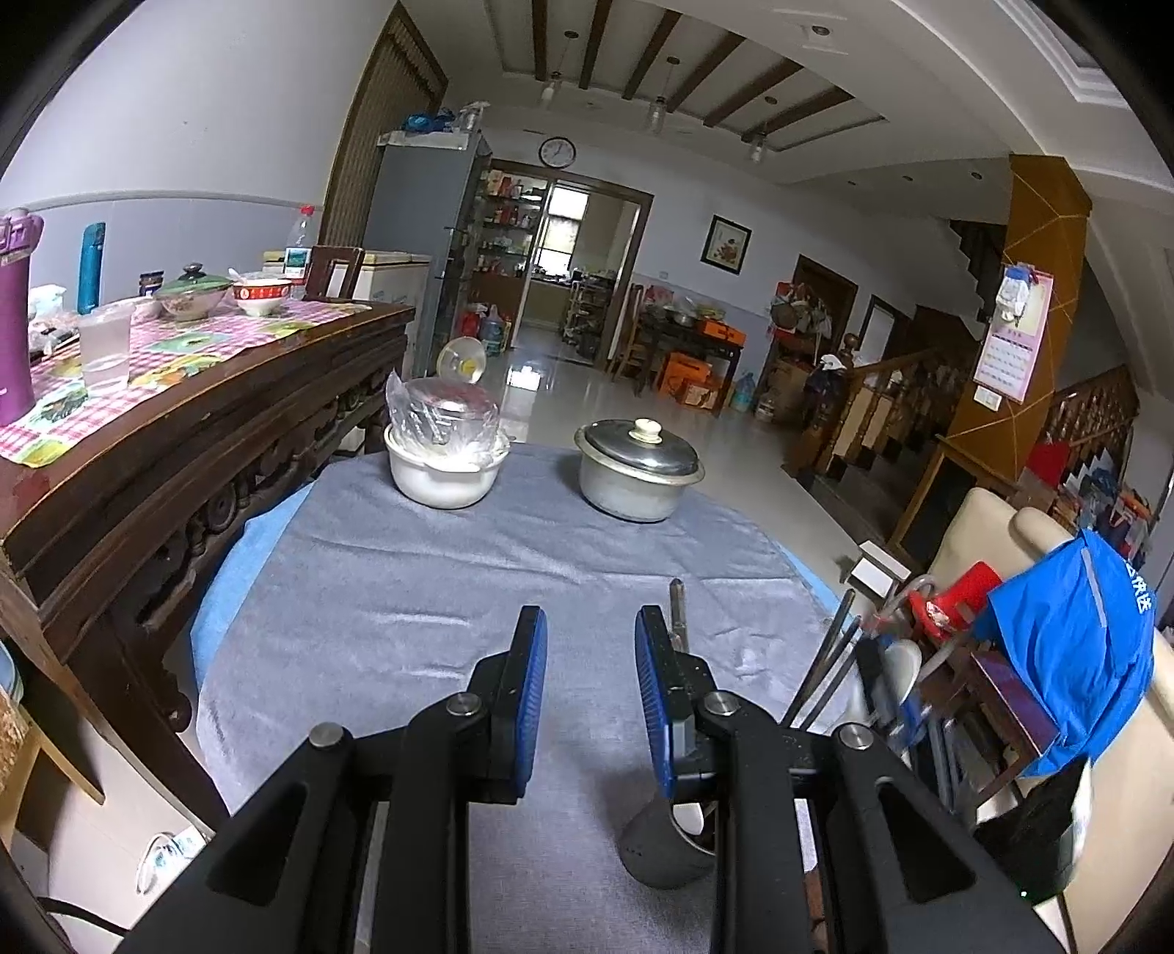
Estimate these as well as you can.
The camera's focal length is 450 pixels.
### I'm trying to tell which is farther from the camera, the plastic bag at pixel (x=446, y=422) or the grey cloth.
the plastic bag

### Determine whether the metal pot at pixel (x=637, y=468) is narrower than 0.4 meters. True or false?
true

